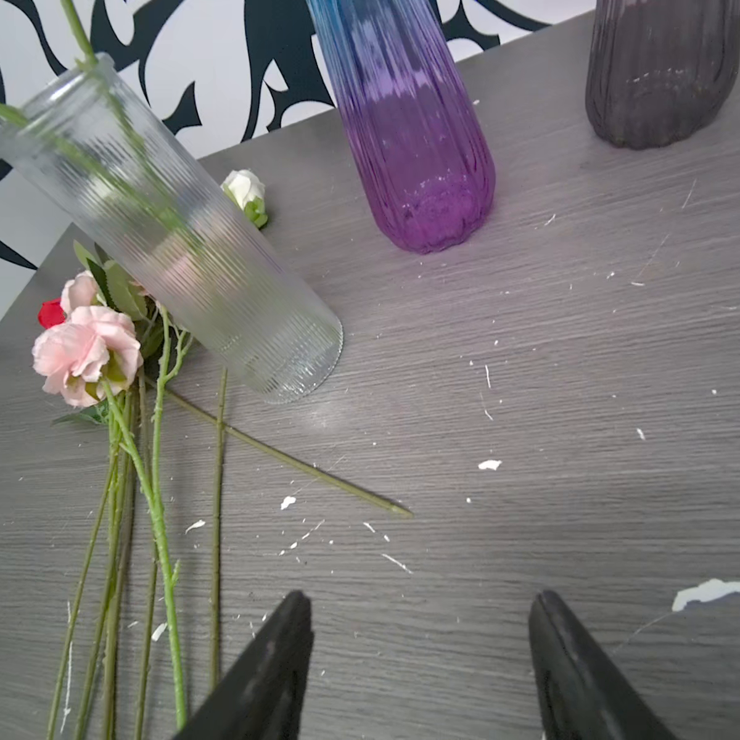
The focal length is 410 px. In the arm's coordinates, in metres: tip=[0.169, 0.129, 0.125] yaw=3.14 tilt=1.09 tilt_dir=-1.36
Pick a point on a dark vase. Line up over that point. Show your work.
Dark vase: pixel (665, 52)
Spot straight below the gripper: (524, 636)
Offset right in the image ≈ 0.148 m
Offset up in the image ≈ 0.306 m
Image right, in the arm's axes = (cos(yaw), sin(yaw)) = (cos(3.14), sin(3.14)) = (-1.000, 0.002)
Image up, in the arm's axes = (-sin(yaw), cos(yaw)) = (-0.002, -1.000)
Move = offset right * image right + offset up * image up = 0.148 * (-1.000, 0.002) + 0.306 * (-0.002, -1.000) = (-0.149, -0.306) m
Goal = tip + move = (0.169, 0.129) + (-0.149, -0.306) = (0.020, -0.177) m
Distance to move = sqrt((-0.149)^2 + (-0.306)^2) = 0.340 m
Lined up before moving (within 0.02 m)? 0.340 >= 0.02, so no
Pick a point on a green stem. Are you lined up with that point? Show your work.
Green stem: pixel (217, 507)
Spot straight below the gripper: (524, 636)
Offset right in the image ≈ -0.205 m
Offset up in the image ≈ 0.079 m
Image right, in the arm's axes = (cos(yaw), sin(yaw)) = (cos(3.14), sin(3.14)) = (-1.000, 0.002)
Image up, in the arm's axes = (-sin(yaw), cos(yaw)) = (-0.002, -1.000)
Move = offset right * image right + offset up * image up = -0.205 * (-1.000, 0.002) + 0.079 * (-0.002, -1.000) = (0.205, -0.079) m
Goal = tip + move = (0.169, 0.129) + (0.205, -0.079) = (0.374, 0.050) m
Distance to move = sqrt(0.205^2 + (-0.079)^2) = 0.220 m
Lined up (within 0.02 m)? 0.220 >= 0.02, so no
